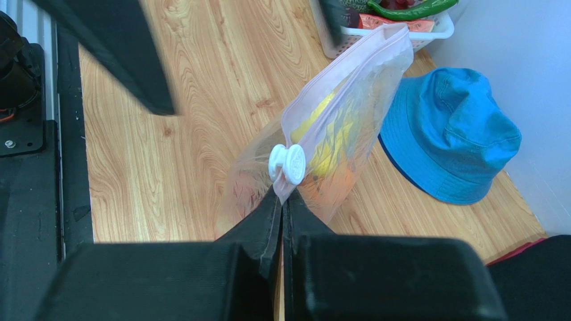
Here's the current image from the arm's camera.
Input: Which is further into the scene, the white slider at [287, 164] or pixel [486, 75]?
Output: pixel [486, 75]
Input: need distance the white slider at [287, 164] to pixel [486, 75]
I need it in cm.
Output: 61.0 centimetres
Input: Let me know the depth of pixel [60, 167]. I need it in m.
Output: 0.409 metres
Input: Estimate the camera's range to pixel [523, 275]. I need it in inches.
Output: 16.5 inches
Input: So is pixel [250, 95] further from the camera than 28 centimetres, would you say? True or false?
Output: true
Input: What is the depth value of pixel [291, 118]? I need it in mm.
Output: 135 millimetres
